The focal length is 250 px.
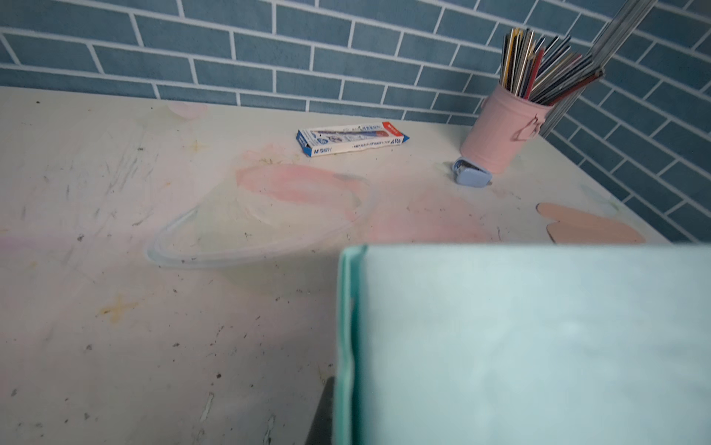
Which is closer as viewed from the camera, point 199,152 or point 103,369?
point 103,369

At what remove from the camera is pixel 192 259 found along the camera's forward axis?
0.240 metres

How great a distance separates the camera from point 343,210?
1.060 feet

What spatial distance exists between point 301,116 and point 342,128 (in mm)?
84

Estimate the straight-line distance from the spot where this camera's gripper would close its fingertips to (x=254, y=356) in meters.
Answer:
0.133

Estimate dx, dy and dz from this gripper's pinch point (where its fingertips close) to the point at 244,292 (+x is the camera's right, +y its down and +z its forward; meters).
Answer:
(-0.093, -0.008, 0.137)

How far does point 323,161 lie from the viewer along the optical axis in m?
0.380

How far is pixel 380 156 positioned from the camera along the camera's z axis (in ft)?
1.384

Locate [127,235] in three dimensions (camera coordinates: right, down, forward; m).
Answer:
(-0.212, -0.008, 0.241)

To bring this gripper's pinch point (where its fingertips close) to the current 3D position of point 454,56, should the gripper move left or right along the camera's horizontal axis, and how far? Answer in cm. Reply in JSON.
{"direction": "right", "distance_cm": 21.8}

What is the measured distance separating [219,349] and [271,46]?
0.434 metres

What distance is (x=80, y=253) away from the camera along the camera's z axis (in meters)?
0.222

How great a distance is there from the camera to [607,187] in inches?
23.29

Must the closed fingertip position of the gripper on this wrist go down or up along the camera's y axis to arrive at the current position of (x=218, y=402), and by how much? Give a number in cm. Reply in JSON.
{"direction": "down", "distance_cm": 5.5}

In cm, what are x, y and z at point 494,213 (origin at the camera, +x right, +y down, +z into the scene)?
(23.4, -4.3, 39.2)

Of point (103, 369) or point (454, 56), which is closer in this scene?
point (103, 369)

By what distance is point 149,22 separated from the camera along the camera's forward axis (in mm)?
353

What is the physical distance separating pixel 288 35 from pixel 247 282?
385mm

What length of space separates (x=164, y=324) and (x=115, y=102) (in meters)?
0.352

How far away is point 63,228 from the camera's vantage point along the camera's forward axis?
23.3 centimetres

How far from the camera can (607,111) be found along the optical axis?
1.912ft

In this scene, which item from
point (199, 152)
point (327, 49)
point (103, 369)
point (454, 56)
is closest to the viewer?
point (103, 369)

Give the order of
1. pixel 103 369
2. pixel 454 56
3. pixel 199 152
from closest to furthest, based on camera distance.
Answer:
pixel 103 369
pixel 199 152
pixel 454 56

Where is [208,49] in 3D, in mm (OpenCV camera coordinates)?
(-215, -283, 391)

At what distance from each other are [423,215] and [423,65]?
13.01 inches

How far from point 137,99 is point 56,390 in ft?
1.247

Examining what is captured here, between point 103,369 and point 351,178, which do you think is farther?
point 351,178
